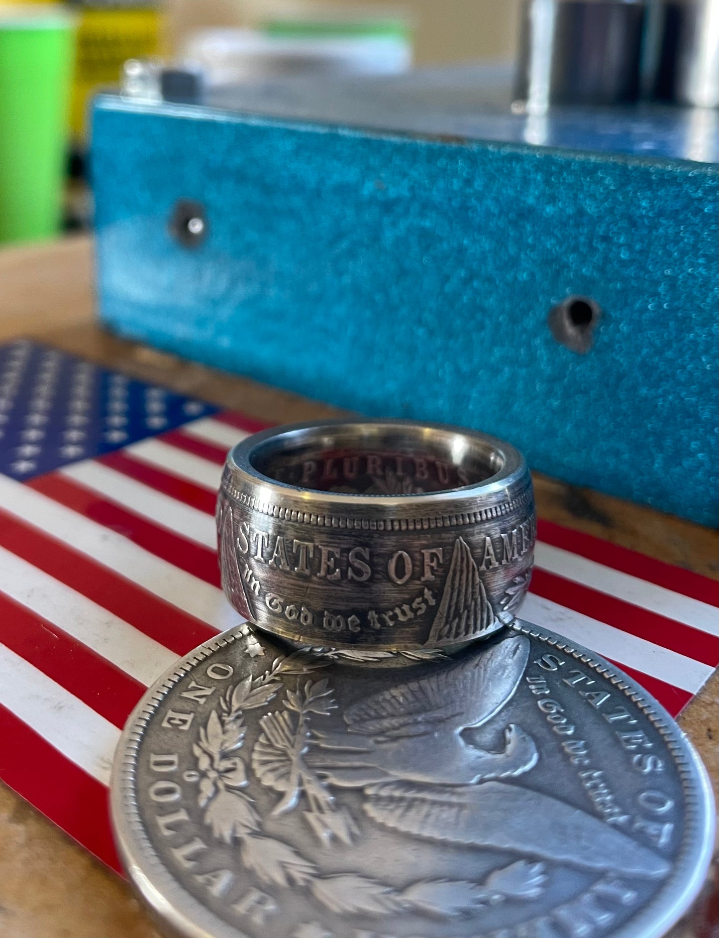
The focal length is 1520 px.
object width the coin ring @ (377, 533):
2.4 centimetres.
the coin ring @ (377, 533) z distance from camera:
11.2 centimetres.
